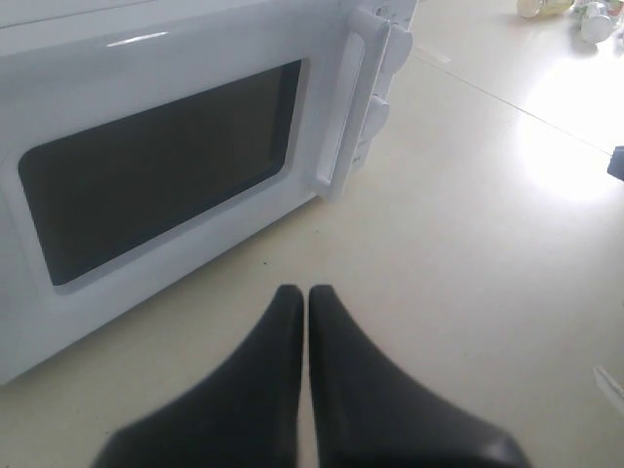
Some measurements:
the door at (157, 68) range from camera: 28.8 cm
pixel (275, 425) depth estimate: 6.0 cm
estimated depth of pixel (177, 237): 40.9 cm
pixel (108, 80) distance from viewpoint: 26.8 cm
distance camera to pixel (194, 285): 45.6 cm
lens-to-pixel (481, 284) distance: 51.2 cm
pixel (280, 191) distance from viewpoint: 49.7 cm
pixel (254, 279) camera range: 47.2 cm
